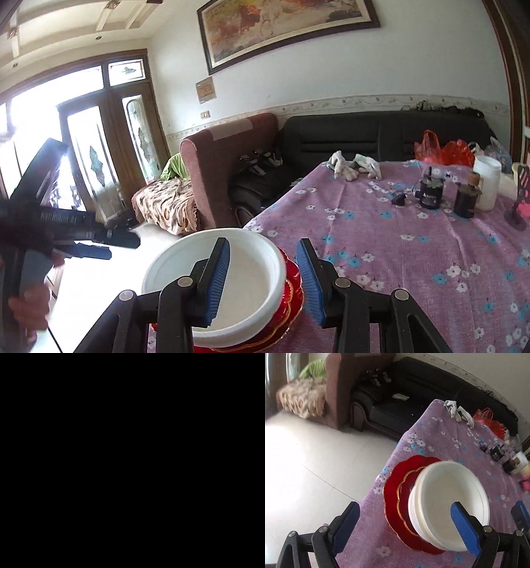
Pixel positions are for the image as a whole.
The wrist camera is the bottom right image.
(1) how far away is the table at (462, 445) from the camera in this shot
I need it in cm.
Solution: About 43.4 cm
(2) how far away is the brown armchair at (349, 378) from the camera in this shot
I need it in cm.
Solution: About 90.1 cm
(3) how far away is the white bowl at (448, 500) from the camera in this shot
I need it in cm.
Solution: About 20.4 cm
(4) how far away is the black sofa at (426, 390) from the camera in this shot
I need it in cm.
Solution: About 126.9 cm
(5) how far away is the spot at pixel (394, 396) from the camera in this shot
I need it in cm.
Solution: About 128.6 cm
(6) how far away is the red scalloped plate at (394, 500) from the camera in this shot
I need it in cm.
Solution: About 20.9 cm
